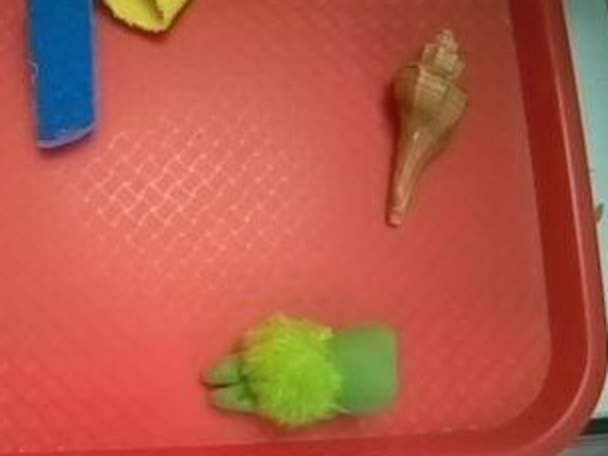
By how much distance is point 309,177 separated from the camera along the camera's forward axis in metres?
0.302

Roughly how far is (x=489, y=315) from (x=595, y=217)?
0.062 meters

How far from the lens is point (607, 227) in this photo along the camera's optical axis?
0.338 meters

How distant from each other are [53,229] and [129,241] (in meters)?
0.033

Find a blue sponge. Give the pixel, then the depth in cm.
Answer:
[63,61], 26.8 cm

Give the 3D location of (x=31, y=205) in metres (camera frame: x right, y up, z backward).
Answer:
(-0.115, 0.012, -0.271)

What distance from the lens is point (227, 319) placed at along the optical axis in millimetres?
281

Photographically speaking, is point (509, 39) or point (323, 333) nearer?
point (323, 333)

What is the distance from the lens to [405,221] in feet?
1.011

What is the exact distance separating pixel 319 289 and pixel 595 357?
0.121m

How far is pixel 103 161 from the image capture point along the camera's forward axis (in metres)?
0.282

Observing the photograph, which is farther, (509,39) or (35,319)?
(509,39)

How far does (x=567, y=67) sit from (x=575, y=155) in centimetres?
4.0

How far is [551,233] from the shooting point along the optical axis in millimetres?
320

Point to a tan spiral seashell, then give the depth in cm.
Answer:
(425, 117), 30.0 cm

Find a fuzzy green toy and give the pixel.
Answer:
(307, 371)

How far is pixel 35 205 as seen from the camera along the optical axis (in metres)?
0.272

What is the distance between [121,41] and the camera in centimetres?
29.3

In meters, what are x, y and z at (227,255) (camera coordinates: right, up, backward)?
(-0.032, -0.011, -0.287)
